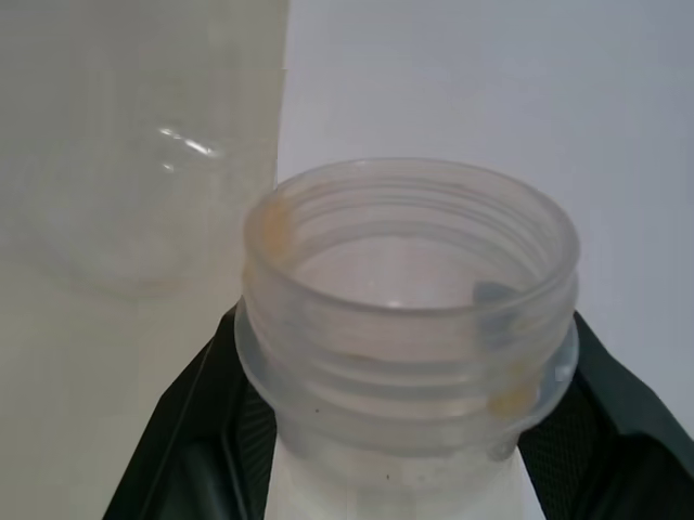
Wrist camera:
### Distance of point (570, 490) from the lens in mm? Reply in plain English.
66 mm.

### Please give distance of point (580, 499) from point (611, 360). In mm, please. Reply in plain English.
Somewhere around 22 mm.

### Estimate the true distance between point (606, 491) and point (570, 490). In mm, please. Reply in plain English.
I'd say 5 mm.

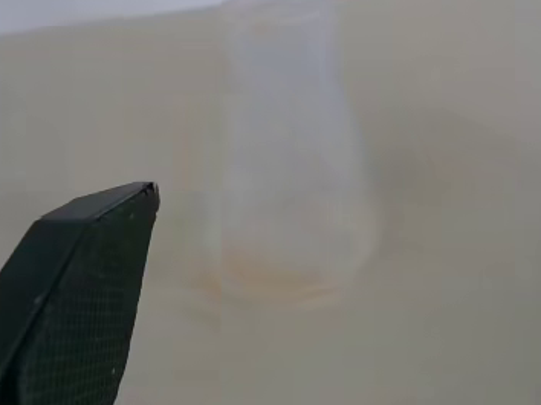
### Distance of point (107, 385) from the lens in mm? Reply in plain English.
80 mm.

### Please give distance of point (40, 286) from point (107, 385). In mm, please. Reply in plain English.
Somewhere around 21 mm.

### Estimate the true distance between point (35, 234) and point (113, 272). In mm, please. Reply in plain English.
I'd say 12 mm.

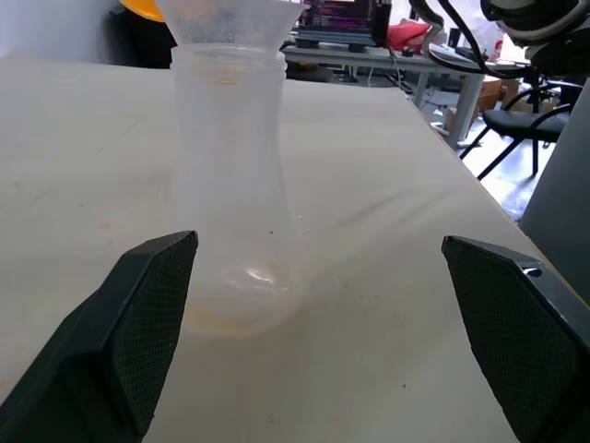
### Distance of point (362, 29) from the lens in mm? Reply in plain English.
1094 mm.

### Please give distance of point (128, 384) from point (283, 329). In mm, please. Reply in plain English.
Somewhere around 136 mm.

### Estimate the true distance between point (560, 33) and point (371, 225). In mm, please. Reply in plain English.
I'd say 229 mm.

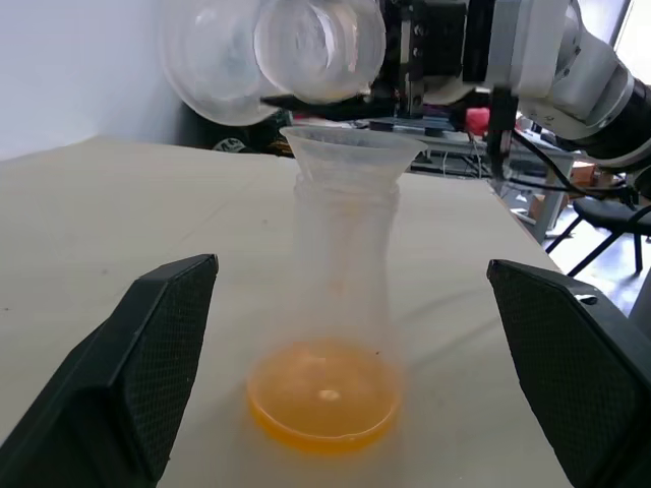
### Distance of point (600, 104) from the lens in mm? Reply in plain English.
255 mm.

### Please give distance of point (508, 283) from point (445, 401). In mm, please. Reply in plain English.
Somewhere around 164 mm.

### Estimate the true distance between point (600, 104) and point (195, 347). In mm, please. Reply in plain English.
I'd say 289 mm.

